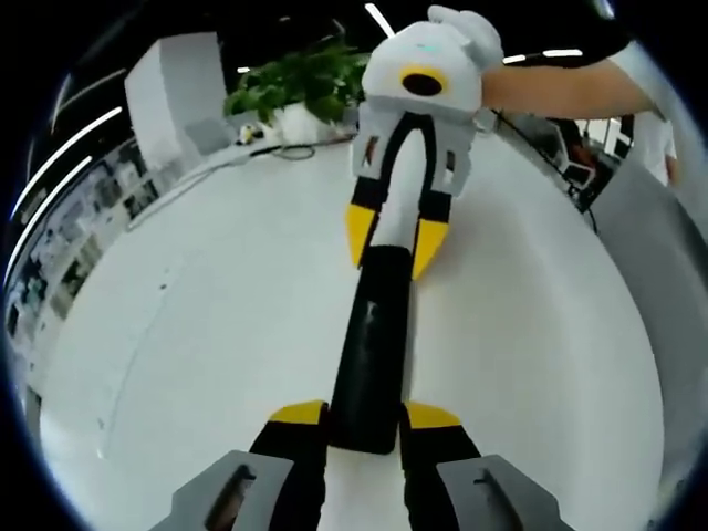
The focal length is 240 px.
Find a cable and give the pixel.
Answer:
(288,153)

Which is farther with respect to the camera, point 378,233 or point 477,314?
point 378,233

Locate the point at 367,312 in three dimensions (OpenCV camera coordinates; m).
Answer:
(0.001, 0.016, 0.142)

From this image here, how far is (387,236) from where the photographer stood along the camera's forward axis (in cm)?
23.9

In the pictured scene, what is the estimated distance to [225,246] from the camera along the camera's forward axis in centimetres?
26.2

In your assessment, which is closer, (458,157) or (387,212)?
(458,157)

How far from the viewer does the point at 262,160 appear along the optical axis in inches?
20.06

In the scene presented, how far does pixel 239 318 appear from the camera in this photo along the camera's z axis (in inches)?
7.33

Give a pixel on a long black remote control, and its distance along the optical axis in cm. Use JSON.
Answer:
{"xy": [374, 332], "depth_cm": 13.3}

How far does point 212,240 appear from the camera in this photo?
27.6 cm

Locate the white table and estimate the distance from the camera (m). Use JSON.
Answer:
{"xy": [199, 310], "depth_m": 0.195}

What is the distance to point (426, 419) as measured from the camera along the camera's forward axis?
8.1 cm

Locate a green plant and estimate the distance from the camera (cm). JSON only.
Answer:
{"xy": [299, 89], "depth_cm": 35.8}

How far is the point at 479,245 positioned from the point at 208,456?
0.307 meters

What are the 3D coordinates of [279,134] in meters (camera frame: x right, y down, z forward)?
(-0.250, -0.432, 0.538)

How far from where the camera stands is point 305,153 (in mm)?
491

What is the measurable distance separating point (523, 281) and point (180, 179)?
105.6 centimetres

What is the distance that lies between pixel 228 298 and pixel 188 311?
0.055 metres

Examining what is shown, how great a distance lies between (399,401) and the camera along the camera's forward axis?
113 mm

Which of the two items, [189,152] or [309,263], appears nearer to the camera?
[309,263]

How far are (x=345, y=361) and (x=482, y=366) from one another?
0.095 meters
